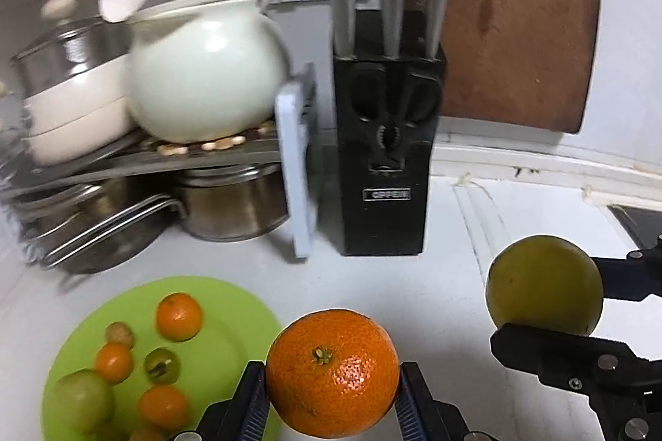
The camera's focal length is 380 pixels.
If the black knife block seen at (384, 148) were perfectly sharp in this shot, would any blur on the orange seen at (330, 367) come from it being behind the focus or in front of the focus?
in front of the focus
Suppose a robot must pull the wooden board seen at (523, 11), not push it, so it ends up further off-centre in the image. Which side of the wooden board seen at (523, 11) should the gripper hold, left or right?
right
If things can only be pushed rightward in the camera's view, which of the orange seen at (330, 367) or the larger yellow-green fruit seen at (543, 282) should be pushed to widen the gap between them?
the larger yellow-green fruit
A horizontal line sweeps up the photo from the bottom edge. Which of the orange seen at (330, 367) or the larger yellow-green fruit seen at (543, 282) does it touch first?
the orange
